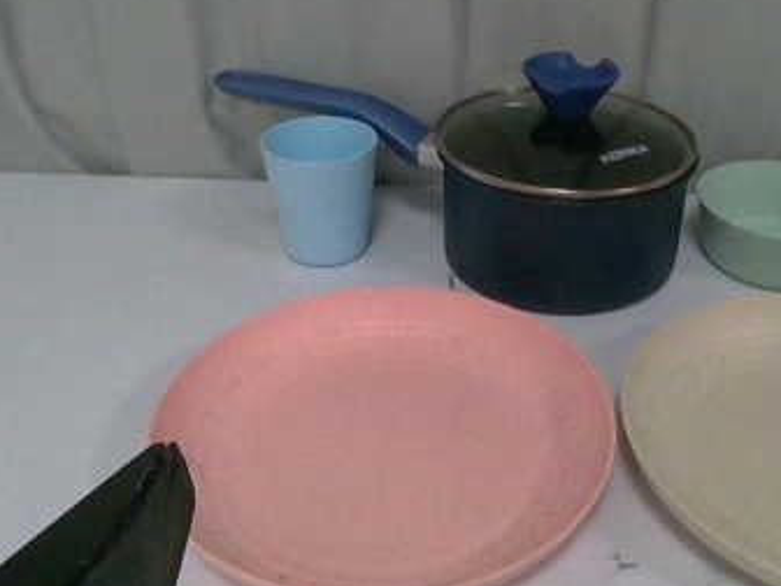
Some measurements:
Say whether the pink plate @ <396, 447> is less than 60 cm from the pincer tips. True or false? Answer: True
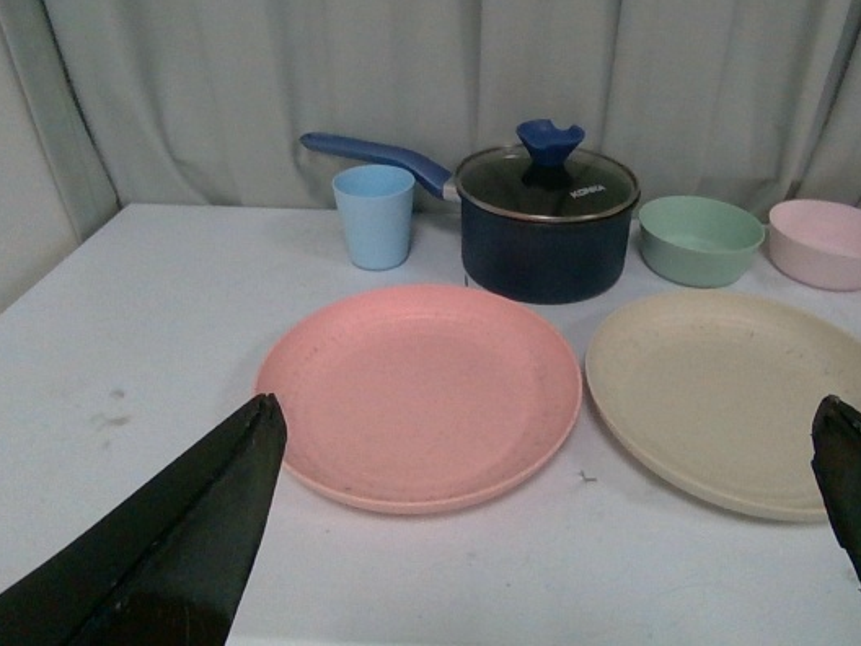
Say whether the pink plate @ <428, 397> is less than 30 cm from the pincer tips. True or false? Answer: False
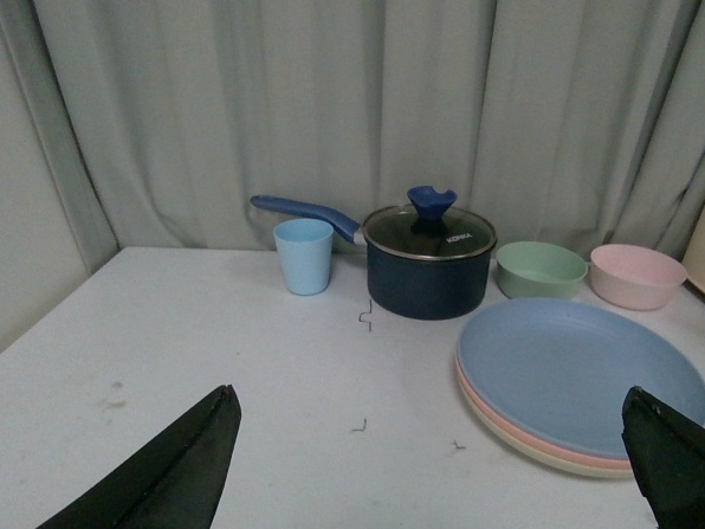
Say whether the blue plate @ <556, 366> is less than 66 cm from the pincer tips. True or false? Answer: True
